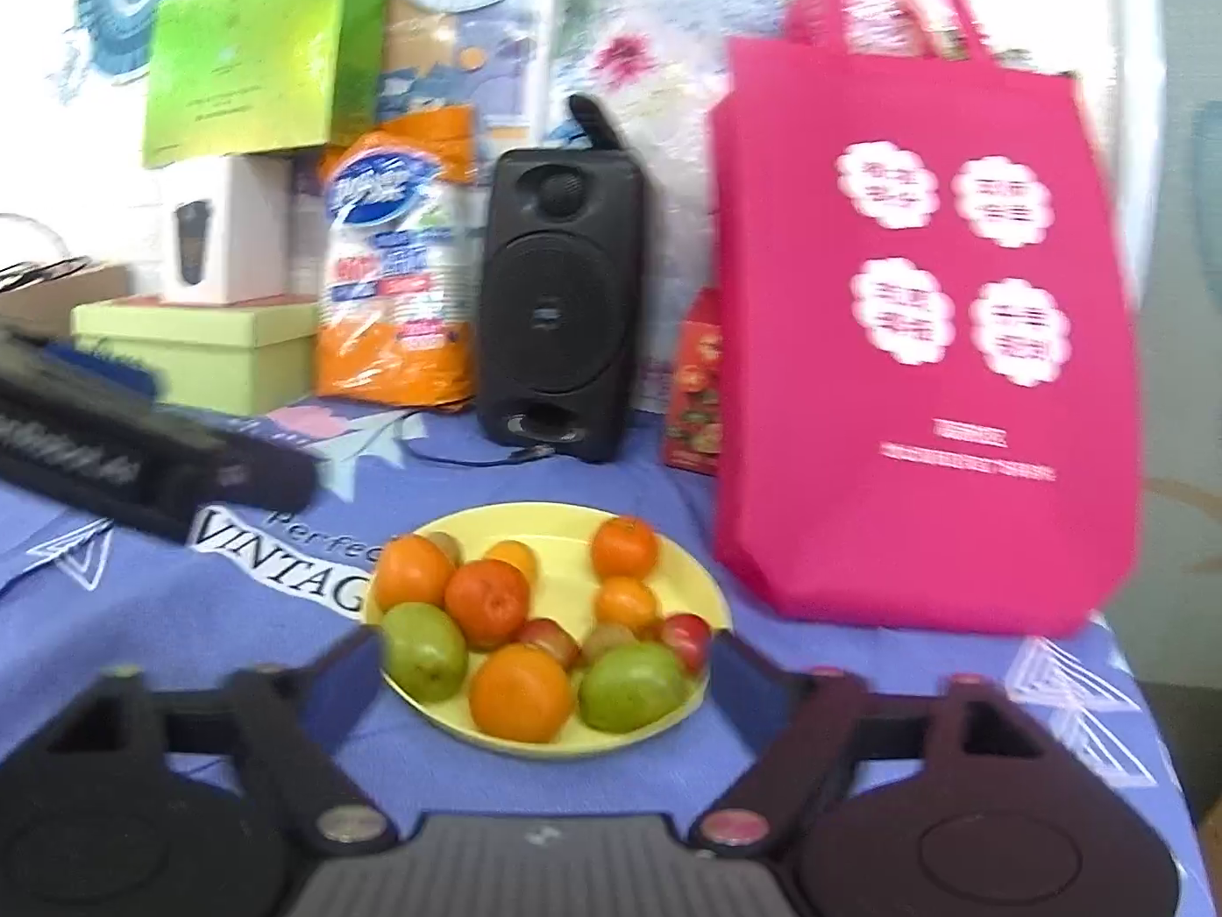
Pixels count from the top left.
**Trimming one side off the image so that the pink bag at (931, 455) stays in, which side goes, the right or left? Return JSON.**
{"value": "left"}

**If each half of the frame held a separate inventory, which half's inventory, right or left, would contain the pink bag at (931, 455)? Return JSON.**
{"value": "right"}

**If the image were mistakenly rotated 180 degrees, which side of centre would the green box at (269, 55) land on, right or left? Return JSON.**
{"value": "right"}

